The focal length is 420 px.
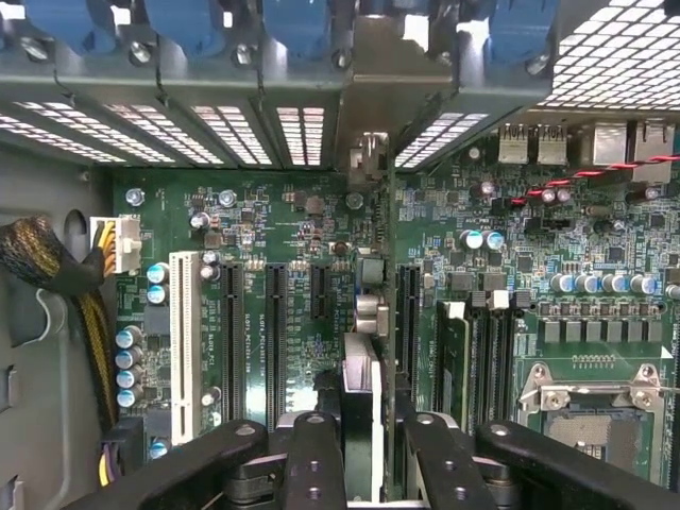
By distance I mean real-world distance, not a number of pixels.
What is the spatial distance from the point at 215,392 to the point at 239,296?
0.046 metres

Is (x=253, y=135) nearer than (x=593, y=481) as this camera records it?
No

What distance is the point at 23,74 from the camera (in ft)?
0.273

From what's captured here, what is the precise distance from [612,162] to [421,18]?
132 mm

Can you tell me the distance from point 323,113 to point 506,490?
100 millimetres

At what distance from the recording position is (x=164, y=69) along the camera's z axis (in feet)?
0.276

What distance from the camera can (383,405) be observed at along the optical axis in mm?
124

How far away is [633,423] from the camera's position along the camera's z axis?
8.21 inches

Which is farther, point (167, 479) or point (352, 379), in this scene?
point (352, 379)

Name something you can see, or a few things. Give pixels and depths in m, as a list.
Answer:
- green motherboard (296,228): 0.196 m
- processor socket (595,409): 0.207 m
- gpu (378,319): 0.135 m

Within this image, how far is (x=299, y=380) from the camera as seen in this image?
0.199m

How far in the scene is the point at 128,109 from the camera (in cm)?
10.2

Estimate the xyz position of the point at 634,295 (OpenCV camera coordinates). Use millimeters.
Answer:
(148, 18, 206)

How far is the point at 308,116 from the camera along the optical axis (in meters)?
0.107

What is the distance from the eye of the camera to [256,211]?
0.195m

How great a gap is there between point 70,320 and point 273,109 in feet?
0.430

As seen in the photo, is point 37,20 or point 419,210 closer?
point 37,20

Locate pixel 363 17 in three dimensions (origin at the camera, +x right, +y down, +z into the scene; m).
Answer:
(0.005, -0.049, 0.084)
